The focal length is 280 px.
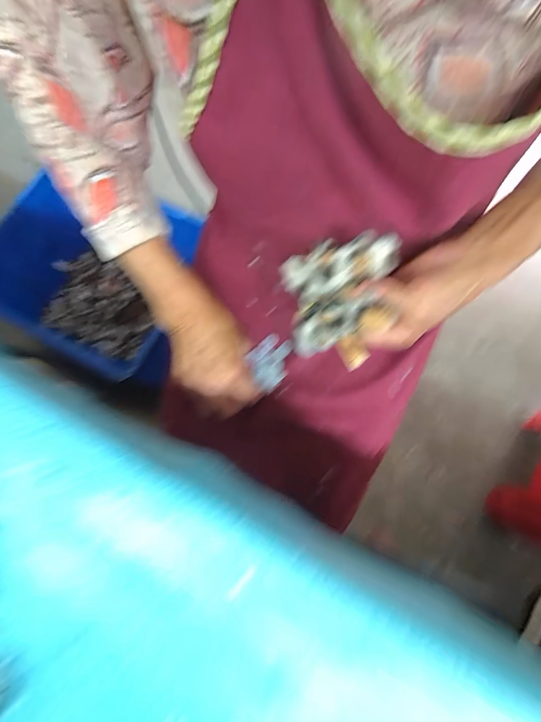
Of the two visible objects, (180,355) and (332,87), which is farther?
(180,355)

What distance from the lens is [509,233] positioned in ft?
0.738

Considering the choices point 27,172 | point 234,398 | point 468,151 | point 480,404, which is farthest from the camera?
point 27,172

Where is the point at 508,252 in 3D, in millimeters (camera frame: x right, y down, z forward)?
(192, -87, 224)

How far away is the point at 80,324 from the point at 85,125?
2.957 ft

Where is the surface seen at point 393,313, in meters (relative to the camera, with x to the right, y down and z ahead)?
(0.101, -0.039, 0.229)

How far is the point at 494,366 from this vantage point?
961 mm

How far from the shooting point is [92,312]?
96.2 centimetres

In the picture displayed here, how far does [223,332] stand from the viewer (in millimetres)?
290

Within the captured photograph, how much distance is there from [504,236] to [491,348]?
953mm

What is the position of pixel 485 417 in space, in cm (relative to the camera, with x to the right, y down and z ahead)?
(69.9, 18.4, 90.5)

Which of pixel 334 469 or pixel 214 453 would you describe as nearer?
pixel 214 453

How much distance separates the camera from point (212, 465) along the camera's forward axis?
0.196 metres

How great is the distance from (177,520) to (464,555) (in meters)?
0.989

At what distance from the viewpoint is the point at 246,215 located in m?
0.293

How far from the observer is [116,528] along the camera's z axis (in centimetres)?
15.9

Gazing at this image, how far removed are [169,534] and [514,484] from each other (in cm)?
101.2

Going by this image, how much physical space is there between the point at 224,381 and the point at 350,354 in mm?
129

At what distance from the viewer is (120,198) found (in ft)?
0.839

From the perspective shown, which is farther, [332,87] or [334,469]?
[334,469]

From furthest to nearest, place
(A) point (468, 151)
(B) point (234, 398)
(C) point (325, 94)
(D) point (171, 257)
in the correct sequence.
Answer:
(B) point (234, 398) > (D) point (171, 257) > (C) point (325, 94) > (A) point (468, 151)

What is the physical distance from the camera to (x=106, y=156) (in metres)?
0.245

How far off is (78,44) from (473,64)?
0.241 m
